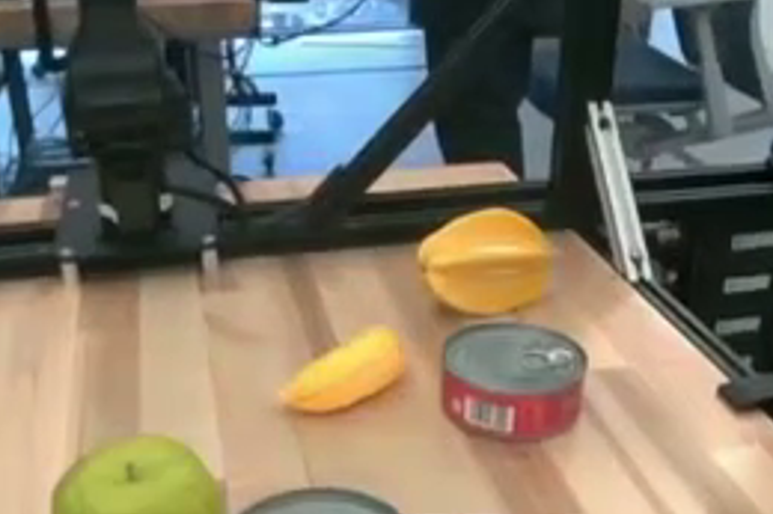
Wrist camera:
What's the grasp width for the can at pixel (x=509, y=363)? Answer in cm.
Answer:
7.8cm or so.
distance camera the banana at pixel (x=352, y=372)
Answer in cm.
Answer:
Around 56.8cm.
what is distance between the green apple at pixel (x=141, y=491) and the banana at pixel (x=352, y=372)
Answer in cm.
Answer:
That's roughly 19.0cm.
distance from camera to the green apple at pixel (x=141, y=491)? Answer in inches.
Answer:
16.0in.
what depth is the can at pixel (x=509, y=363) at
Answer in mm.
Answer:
556mm or so.
